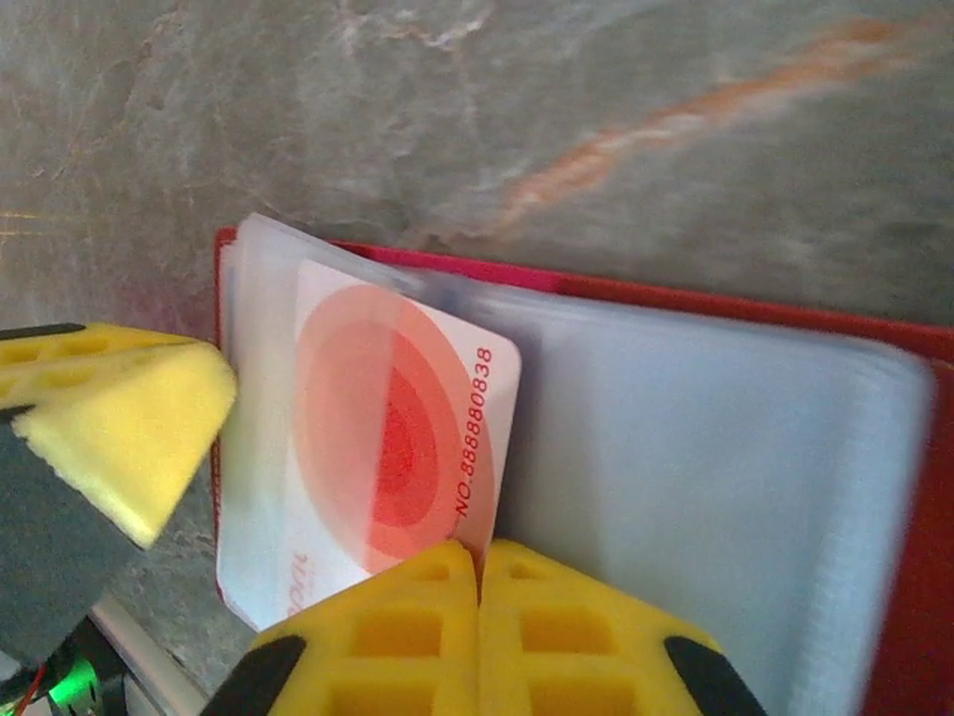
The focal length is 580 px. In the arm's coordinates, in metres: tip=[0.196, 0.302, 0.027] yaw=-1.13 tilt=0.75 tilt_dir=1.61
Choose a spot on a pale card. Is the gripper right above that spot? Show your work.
Pale card: pixel (382, 431)
Where the gripper would land: (526, 545)
Gap right in the picture ≈ -0.021 m
Gap up in the picture ≈ 0.020 m
Picture right, in the arm's axes = (cos(yaw), sin(yaw)) = (cos(-1.13), sin(-1.13)) = (0.427, -0.904)
Picture up, in the arm's axes = (-sin(yaw), cos(yaw)) = (0.904, 0.427)
Move = gap right × picture right + gap up × picture up = -0.021 × (0.427, -0.904) + 0.020 × (0.904, 0.427) = (0.009, 0.028) m
Goal = tip + move = (0.196, 0.302) + (0.009, 0.028) = (0.205, 0.330) m
Distance to move = √(0.009² + 0.028²) = 0.029 m
Lined up (within 0.02 m)? 0.029 ≥ 0.02, so no
